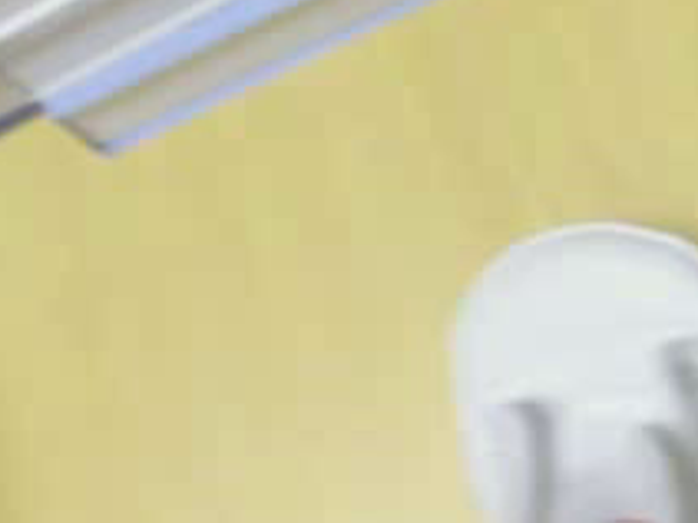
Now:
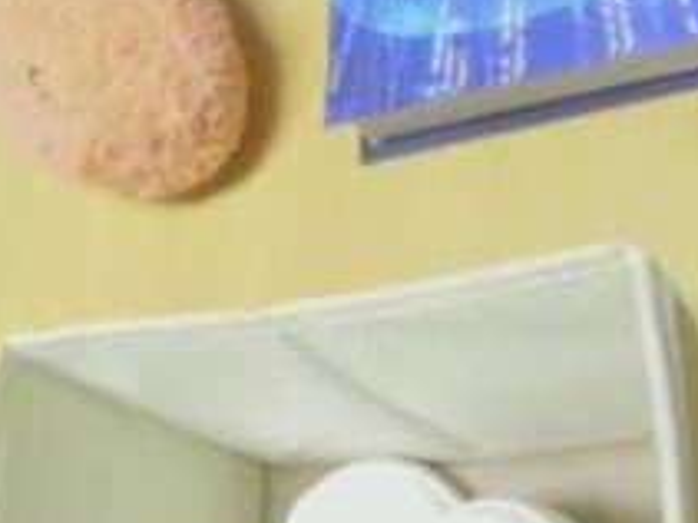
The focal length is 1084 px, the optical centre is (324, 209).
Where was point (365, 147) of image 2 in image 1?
out of view
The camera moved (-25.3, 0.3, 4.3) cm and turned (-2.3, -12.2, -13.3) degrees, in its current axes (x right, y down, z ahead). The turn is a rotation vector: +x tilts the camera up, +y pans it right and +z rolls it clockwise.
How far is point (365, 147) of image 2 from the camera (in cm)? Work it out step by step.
Same point in image 1: out of view, so can't triangulate
Depth by eye ≈ 51.0 cm
